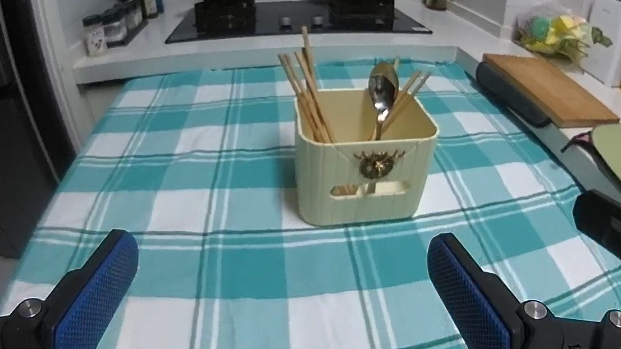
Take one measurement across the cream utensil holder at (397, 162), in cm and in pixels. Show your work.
True size ~ 15.5 cm
Edges: (295, 158), (431, 155)
Apparent size = sqrt((431 - 295)**2 + (158 - 155)**2) = 136 px
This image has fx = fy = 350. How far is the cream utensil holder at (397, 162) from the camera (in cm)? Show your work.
Distance = focal length * true size / apparent size = 350 * 15.5 / 136 = 39.9 cm
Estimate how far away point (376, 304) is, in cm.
32.0
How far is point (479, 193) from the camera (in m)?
0.445
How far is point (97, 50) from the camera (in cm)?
82.6
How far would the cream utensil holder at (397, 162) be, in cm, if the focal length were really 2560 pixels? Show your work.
Distance = focal length * true size / apparent size = 2560 * 15.5 / 136 = 291.8 cm
